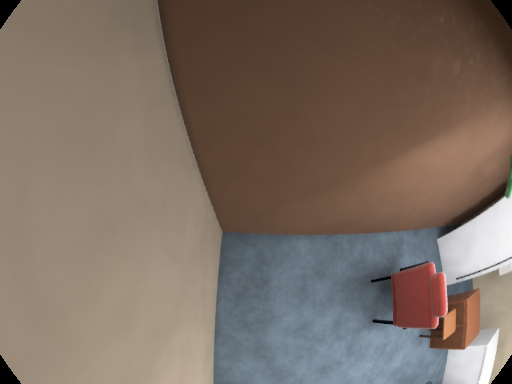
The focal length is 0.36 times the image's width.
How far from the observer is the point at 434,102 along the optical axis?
479 mm

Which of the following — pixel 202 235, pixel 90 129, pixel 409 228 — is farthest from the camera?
pixel 409 228

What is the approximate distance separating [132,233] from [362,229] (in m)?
2.25

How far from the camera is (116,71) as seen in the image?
0.26 m

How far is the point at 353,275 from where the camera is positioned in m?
1.80

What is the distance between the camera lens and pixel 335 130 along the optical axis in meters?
0.74

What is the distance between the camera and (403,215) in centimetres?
157.6

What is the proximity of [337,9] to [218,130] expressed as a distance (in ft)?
2.23

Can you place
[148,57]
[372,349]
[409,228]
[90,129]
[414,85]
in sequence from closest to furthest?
[90,129]
[148,57]
[414,85]
[372,349]
[409,228]

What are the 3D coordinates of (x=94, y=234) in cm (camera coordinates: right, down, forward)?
(-33.5, 8.8, 26.7)

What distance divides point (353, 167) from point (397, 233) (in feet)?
6.59

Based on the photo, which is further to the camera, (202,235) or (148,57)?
(202,235)

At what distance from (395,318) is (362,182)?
149.6 centimetres

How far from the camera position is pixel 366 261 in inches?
73.97

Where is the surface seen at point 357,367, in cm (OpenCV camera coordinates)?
(118.5, 204.9, 117.6)

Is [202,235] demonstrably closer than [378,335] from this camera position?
Yes

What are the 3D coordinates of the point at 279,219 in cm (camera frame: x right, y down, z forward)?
(21.5, 25.2, 165.3)

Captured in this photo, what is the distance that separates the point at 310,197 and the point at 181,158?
2.995 feet

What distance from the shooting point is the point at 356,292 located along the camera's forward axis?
1688 mm

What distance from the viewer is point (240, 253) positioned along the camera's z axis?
1.92 meters

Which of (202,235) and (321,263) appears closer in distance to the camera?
(202,235)

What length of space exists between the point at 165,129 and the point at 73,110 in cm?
40.1

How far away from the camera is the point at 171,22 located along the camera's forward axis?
35.2 centimetres
